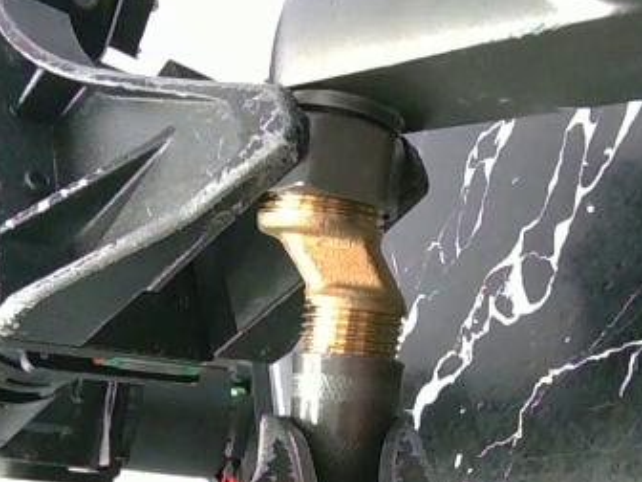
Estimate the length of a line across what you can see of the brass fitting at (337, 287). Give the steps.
Actual size: about 3.1 cm
Endpoints: (310, 192), (357, 354)
Apparent size = sqrt((357 - 310)^2 + (354 - 192)^2) = 169 px
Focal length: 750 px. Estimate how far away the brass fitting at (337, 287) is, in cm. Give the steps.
Distance from the camera = focal length * actual size / apparent size = 750 * 3.1 / 169 = 13.8 cm
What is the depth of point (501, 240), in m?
0.23
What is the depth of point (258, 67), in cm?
58.5
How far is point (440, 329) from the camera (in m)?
0.25
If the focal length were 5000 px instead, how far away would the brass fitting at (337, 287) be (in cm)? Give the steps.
Distance from the camera = focal length * actual size / apparent size = 5000 * 3.1 / 169 = 91.7 cm
